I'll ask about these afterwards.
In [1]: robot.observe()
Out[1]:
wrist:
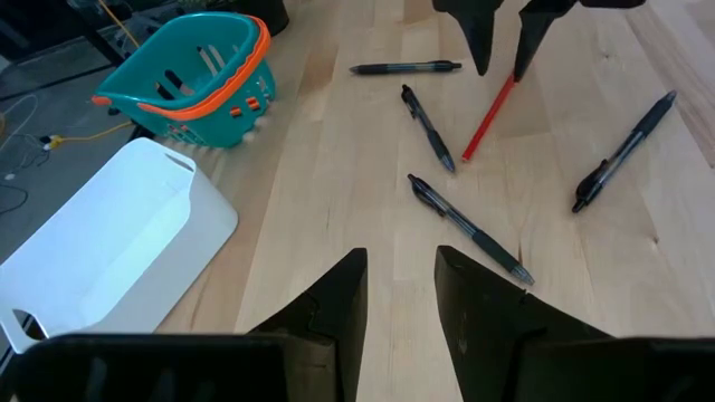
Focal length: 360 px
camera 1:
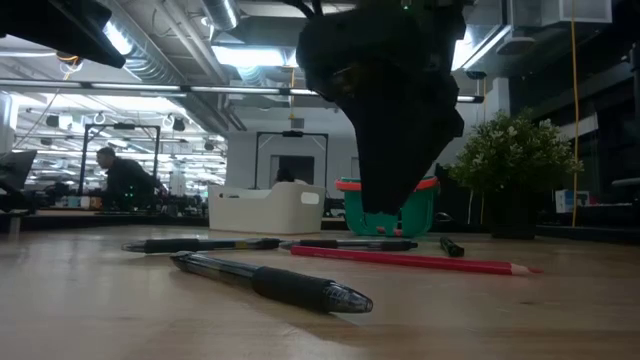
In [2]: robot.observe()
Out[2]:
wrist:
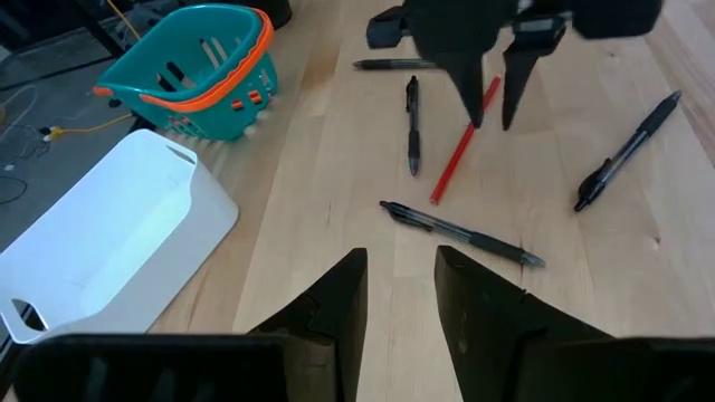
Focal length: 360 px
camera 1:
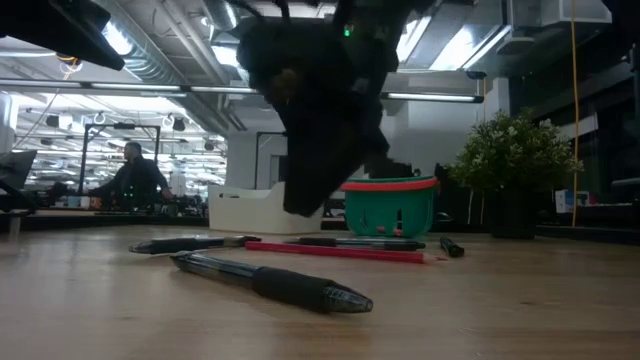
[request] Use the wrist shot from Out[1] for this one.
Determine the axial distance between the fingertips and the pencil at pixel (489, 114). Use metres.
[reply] 0.268
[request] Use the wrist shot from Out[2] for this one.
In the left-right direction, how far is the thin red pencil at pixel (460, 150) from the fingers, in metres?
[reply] right: 0.082
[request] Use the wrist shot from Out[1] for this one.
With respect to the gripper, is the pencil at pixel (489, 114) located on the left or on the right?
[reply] right
